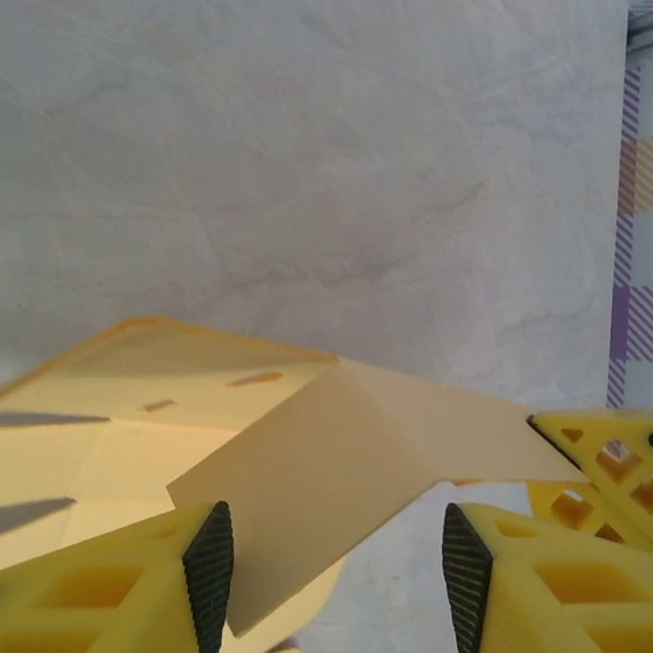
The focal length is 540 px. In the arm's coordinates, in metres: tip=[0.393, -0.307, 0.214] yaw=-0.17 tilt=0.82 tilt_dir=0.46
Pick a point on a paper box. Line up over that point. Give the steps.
Paper box: at (317, 442)
Spot straight below the gripper: (336, 530)
Gap right in the image ~ 0.006 m (as if seen from straight overhead; perspective puts the point's pixel left of the landing spot)
Gap up in the image ~ 0.013 m
Image right, in the arm's axes = (cos(yaw), sin(yaw)) = (cos(-0.17), sin(-0.17)) = (0.986, -0.169)
Image up, in the arm's axes = (-sin(yaw), cos(yaw)) = (0.169, 0.986)
Move = gap right * image right + gap up * image up = 0.006 * (0.986, -0.169) + 0.013 * (0.169, 0.986) = (0.008, 0.012) m
New position = tip + move = (0.393, -0.307) + (0.008, 0.012) = (0.401, -0.295) m
Distance to move = sqrt(0.008**2 + 0.012**2) = 0.014 m
Already lined up (within 0.02 m)? 0.014 < 0.02, so yes
